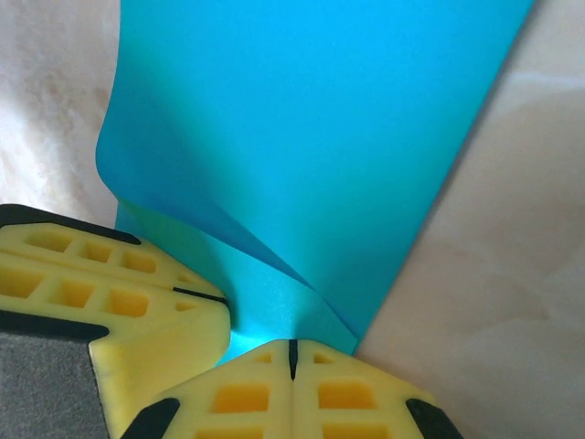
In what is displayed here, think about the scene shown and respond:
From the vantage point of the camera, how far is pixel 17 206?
10.5 cm

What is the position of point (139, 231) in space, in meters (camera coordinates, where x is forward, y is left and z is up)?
(0.121, 0.052, -0.003)

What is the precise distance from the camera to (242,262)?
9.7 cm

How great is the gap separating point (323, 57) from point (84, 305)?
73mm

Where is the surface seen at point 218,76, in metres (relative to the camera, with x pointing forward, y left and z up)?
(0.084, 0.017, 0.034)

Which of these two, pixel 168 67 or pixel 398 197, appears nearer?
pixel 398 197

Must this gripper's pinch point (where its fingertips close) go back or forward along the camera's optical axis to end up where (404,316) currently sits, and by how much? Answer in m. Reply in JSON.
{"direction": "back", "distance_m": 0.021}

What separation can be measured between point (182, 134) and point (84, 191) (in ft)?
0.24

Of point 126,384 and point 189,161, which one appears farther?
point 189,161

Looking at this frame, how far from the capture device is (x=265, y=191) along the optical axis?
85 mm

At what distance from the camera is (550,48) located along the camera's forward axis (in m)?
0.05

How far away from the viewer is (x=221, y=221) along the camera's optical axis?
98 millimetres

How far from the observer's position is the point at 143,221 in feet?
0.39

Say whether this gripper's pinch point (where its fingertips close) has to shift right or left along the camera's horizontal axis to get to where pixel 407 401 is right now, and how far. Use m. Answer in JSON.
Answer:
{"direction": "right", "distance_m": 0.020}

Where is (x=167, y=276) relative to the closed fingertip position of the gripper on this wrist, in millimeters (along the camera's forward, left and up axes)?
(9, 36, 20)

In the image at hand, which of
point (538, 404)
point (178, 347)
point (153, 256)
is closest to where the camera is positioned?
point (538, 404)

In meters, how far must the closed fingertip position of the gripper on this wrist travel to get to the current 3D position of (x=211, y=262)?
0.04

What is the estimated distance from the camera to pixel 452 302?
0.07 m

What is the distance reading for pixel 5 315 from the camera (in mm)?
69

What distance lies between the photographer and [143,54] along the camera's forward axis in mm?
98

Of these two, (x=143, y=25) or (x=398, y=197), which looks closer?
(x=398, y=197)

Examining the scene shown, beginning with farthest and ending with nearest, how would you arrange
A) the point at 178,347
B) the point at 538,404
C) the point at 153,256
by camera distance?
the point at 153,256 → the point at 178,347 → the point at 538,404

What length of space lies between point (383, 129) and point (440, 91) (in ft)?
0.04

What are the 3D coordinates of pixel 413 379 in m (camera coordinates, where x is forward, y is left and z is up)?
(0.075, -0.026, -0.033)

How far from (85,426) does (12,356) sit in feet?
0.07

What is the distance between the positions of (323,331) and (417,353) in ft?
0.07

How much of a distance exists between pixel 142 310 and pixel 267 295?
3.2 cm
